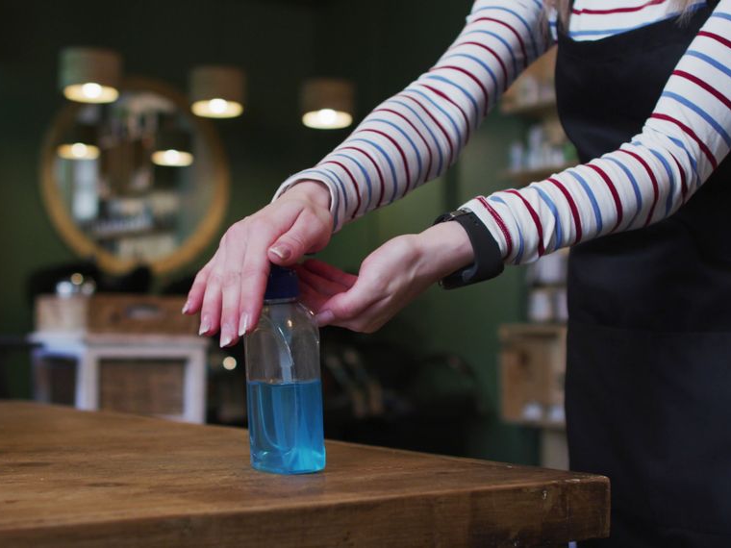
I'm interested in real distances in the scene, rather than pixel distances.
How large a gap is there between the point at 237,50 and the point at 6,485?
6.90 metres

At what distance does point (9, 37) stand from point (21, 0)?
0.79 ft

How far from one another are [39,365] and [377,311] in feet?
12.3

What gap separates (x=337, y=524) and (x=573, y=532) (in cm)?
19

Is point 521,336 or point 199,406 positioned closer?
point 199,406

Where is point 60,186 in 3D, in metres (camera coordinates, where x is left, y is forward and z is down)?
(1.84, 6.64, -0.53)

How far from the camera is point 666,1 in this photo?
3.41 ft

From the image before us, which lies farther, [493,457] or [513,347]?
[493,457]

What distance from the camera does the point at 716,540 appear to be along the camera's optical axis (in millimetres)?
930

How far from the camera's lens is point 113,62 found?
5610mm

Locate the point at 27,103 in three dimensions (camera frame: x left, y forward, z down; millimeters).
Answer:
(1998, 6505, -1009)

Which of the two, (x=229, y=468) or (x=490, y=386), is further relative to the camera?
(x=490, y=386)

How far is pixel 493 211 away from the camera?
80 cm

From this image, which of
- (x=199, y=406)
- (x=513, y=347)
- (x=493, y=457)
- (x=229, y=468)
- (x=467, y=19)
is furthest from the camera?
(x=493, y=457)

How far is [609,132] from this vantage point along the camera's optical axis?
109 cm

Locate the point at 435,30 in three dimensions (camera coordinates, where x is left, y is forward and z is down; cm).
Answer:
(-41, 638, -142)

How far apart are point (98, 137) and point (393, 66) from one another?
1.88 metres

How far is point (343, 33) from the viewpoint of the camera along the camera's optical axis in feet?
24.5

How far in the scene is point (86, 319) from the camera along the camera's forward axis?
12.3 feet

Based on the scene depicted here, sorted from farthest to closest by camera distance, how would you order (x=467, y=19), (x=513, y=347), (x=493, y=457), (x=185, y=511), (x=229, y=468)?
1. (x=493, y=457)
2. (x=513, y=347)
3. (x=467, y=19)
4. (x=229, y=468)
5. (x=185, y=511)

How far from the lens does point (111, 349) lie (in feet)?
12.2

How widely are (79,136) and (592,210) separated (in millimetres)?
6222

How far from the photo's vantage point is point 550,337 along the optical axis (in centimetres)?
476
